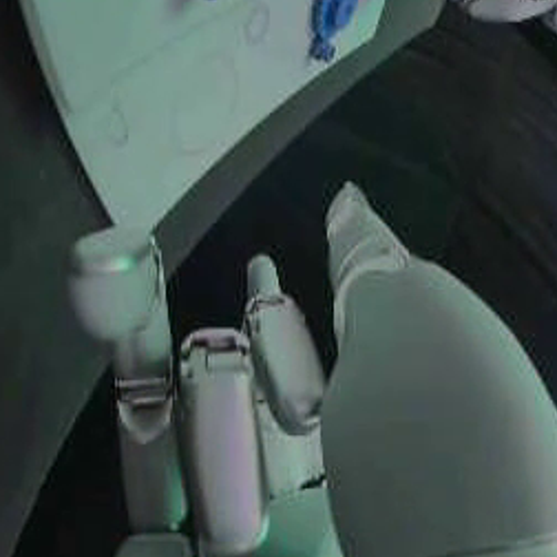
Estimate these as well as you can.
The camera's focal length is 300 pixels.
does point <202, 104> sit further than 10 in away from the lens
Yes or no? No.
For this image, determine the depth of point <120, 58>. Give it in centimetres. 13.1 cm.
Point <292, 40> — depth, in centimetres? 24.3 cm.
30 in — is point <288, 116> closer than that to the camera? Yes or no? Yes.
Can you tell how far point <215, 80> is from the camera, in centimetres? 20.2 cm.
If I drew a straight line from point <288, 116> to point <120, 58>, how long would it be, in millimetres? 233 mm.
